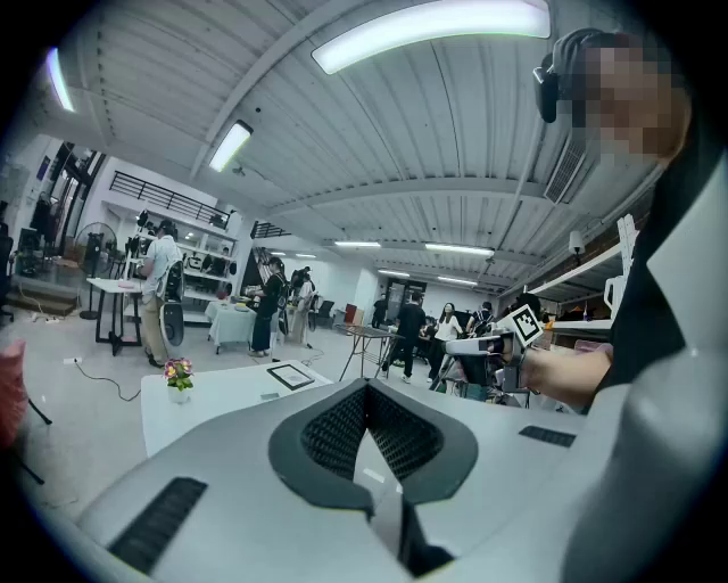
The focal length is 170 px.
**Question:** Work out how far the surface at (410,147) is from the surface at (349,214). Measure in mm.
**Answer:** 2084 millimeters

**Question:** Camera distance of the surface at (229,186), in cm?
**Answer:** 280.3 centimeters

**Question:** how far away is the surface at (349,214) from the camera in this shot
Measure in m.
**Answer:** 3.411 meters

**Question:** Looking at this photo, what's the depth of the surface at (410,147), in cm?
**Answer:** 148.8 centimeters

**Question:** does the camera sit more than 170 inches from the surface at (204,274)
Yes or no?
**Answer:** No

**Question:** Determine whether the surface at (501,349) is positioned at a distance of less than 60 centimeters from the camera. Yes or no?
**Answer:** Yes

